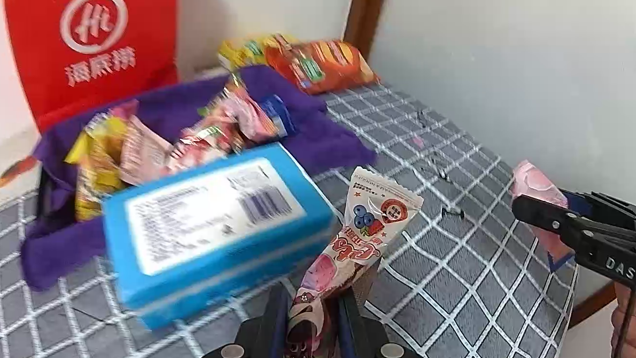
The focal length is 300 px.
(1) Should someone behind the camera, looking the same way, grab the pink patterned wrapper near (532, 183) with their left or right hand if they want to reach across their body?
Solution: Left.
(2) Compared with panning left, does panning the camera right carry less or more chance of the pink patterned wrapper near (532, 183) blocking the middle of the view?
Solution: More.
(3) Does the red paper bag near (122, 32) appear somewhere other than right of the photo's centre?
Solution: Yes.
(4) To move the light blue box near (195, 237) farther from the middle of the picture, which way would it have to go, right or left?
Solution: Left.
